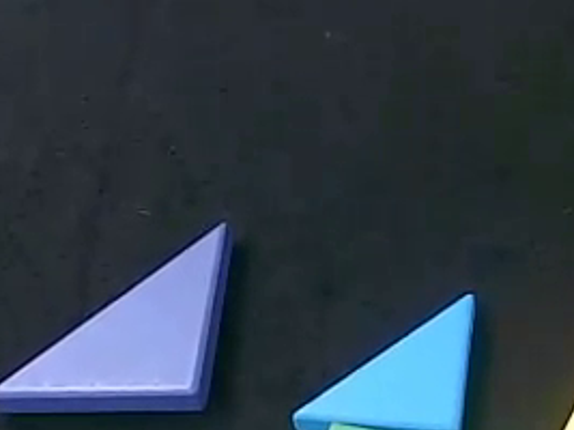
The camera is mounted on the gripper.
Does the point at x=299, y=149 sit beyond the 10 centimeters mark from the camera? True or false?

True.

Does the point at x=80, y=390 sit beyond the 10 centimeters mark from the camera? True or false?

True.

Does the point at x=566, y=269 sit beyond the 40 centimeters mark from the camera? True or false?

False.

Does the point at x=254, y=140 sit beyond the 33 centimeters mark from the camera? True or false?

False.

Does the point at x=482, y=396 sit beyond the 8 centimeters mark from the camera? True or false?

True.

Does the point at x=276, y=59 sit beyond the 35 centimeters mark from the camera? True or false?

False.

